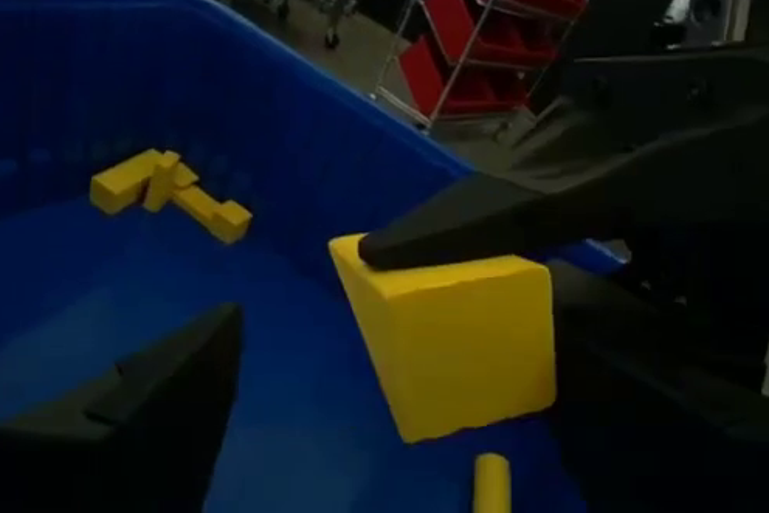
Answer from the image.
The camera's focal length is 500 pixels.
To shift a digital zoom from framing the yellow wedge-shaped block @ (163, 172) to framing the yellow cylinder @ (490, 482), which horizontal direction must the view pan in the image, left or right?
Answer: right
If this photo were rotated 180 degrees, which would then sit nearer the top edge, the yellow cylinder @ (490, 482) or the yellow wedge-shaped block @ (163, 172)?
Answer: the yellow cylinder
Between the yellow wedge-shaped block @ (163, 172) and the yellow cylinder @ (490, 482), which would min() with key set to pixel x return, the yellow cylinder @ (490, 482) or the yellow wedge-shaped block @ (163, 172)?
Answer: the yellow wedge-shaped block
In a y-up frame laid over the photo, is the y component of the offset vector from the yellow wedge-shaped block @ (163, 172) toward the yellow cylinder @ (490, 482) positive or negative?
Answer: negative
